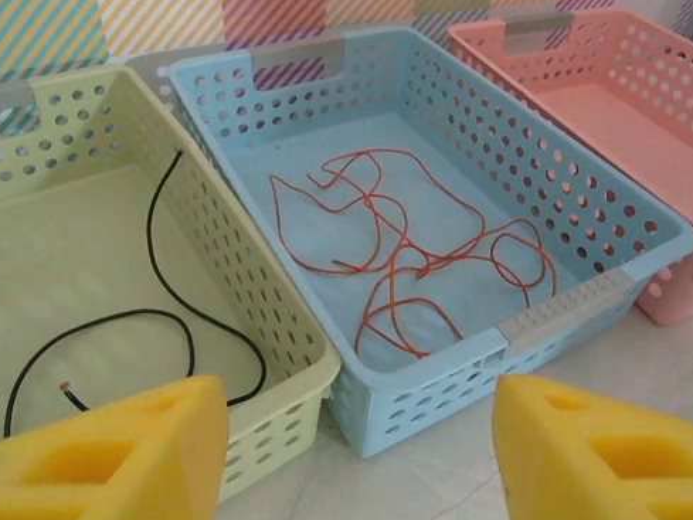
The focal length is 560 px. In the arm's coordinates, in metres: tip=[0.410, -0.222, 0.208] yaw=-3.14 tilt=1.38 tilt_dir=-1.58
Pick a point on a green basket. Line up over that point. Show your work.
Green basket: pixel (286, 398)
Where the gripper would land: below the image
Offset right in the image ≈ -0.017 m
Offset up in the image ≈ 0.067 m
Image right, in the arm's axes = (cos(yaw), sin(yaw)) = (cos(-3.14), sin(-3.14)) = (-1.000, -0.002)
Image up, in the arm's axes = (-sin(yaw), cos(yaw)) = (0.002, -1.000)
Move = offset right × image right + offset up × image up = -0.017 × (-1.000, -0.002) + 0.067 × (0.002, -1.000) = (0.017, -0.067) m
Target = tip + move = (0.410, -0.222) + (0.017, -0.067) = (0.427, -0.289) m
Length of the move = √(0.017² + (-0.067)²) = 0.069 m
Lined up to begin with (within 0.02 m)? 0.069 ≥ 0.02, so no
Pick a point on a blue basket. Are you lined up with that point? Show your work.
Blue basket: pixel (576, 313)
Where the gripper would land: below the image
Offset right in the image ≈ 0.106 m
Offset up in the image ≈ 0.113 m
Image right, in the arm's axes = (cos(yaw), sin(yaw)) = (cos(-3.14), sin(-3.14)) = (-1.000, -0.002)
Image up, in the arm's axes = (-sin(yaw), cos(yaw)) = (0.002, -1.000)
Move = offset right × image right + offset up × image up = 0.106 × (-1.000, -0.002) + 0.113 × (0.002, -1.000) = (-0.106, -0.113) m
Target = tip + move = (0.410, -0.222) + (-0.106, -0.113) = (0.304, -0.335) m
Length of the move = √((-0.106)² + (-0.113)²) = 0.155 m
Lined up (within 0.02 m)? 0.155 ≥ 0.02, so no
